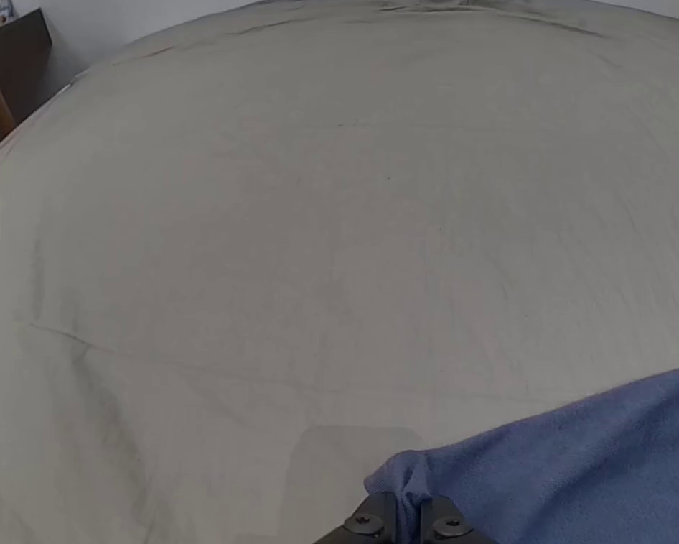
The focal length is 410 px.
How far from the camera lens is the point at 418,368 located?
15.4 centimetres

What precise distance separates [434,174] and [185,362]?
0.176 metres

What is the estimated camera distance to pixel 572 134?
0.264m

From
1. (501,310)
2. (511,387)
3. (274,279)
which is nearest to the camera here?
(511,387)

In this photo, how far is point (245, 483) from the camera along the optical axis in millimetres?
133

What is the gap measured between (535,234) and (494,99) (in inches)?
7.08

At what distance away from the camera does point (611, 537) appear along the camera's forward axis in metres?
0.089

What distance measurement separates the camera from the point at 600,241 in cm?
18.5

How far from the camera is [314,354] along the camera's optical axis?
0.548ft

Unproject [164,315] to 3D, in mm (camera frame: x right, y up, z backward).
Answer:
(-91, -20, -199)

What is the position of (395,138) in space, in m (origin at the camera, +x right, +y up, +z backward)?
(0.037, 0.097, -0.284)

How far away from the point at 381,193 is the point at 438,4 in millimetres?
619

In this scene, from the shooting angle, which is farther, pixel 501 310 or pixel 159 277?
pixel 159 277

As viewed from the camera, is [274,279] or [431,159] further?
[431,159]

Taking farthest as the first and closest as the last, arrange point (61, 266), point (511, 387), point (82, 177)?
1. point (82, 177)
2. point (61, 266)
3. point (511, 387)

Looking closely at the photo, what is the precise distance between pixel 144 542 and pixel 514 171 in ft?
0.894

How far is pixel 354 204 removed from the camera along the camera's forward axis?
234 mm

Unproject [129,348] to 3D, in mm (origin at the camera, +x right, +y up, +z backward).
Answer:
(-107, -35, -189)

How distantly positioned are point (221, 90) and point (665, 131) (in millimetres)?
450

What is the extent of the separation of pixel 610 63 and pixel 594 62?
0.085ft

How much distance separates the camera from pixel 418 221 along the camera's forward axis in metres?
0.215

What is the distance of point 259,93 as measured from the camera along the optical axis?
0.398 meters

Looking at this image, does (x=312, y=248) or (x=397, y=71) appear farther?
(x=397, y=71)
